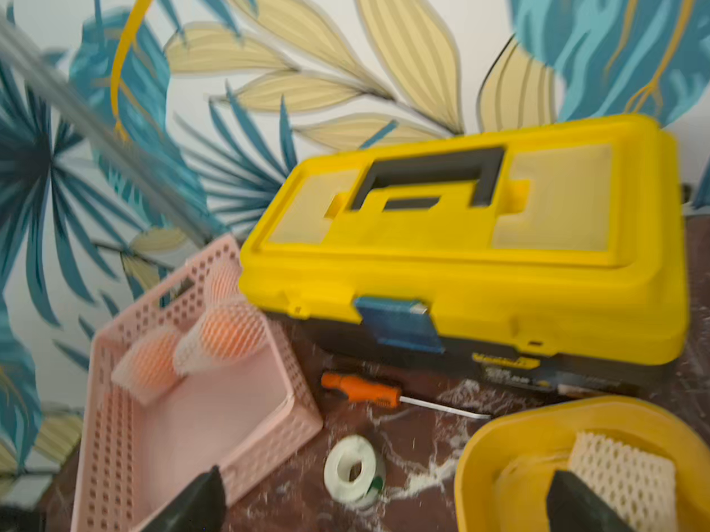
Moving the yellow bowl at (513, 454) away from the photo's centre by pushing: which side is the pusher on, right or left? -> Left
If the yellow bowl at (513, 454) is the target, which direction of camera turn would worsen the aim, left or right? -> Left
